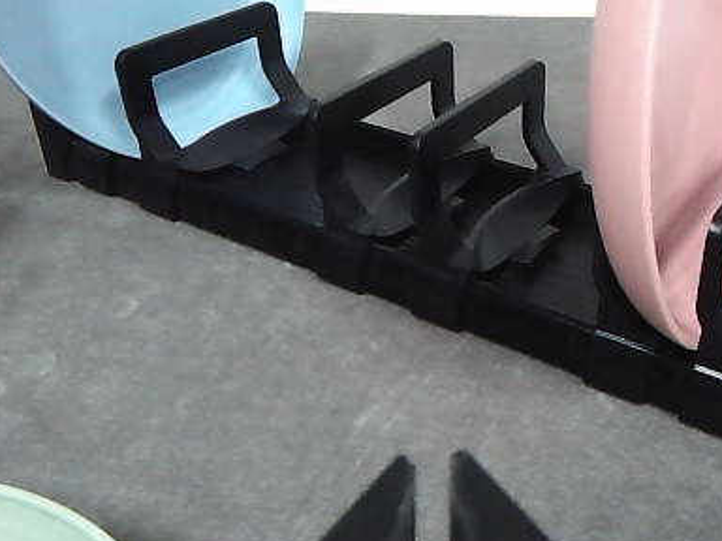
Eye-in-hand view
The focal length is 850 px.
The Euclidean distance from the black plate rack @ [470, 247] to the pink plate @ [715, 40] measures 127mm.
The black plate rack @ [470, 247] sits 347mm from the camera.
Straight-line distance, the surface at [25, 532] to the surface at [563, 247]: 245mm.
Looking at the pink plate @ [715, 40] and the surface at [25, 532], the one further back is the pink plate @ [715, 40].
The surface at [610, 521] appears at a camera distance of 257mm.
